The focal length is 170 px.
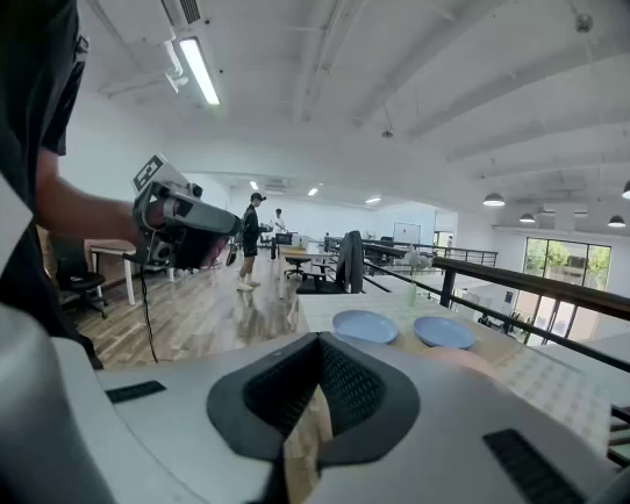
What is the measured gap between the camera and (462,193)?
4228 millimetres

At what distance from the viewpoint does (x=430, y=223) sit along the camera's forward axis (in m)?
5.12

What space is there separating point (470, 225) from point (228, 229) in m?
6.96

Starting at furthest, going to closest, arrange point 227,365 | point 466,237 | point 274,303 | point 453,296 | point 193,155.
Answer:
point 466,237, point 193,155, point 274,303, point 453,296, point 227,365

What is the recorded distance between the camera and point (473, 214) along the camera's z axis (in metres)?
4.56

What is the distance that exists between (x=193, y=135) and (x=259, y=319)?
388.7 centimetres

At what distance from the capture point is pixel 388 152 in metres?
3.64

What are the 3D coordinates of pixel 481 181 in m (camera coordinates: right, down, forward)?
(5.298, -2.223, 4.007)

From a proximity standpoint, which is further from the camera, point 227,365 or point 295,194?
point 295,194

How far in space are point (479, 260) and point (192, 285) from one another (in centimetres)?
820.8

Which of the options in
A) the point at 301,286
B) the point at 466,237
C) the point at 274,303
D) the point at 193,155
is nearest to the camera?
the point at 301,286

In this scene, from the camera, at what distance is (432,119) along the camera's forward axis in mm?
2503

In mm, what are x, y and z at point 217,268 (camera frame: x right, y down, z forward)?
(-2450, 433, 4134)

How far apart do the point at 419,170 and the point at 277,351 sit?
514.8 centimetres

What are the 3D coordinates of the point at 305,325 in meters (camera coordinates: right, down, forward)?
(-0.043, 0.311, 0.709)

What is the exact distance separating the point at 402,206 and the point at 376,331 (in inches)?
225.24

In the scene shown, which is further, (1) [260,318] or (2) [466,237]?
(2) [466,237]

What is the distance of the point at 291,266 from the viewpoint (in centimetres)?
420.6

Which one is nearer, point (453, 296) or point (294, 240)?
point (453, 296)

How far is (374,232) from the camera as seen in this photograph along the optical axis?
5.50 m

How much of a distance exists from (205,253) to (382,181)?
14.512 feet

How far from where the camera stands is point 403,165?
379.3cm

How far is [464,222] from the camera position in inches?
181.36
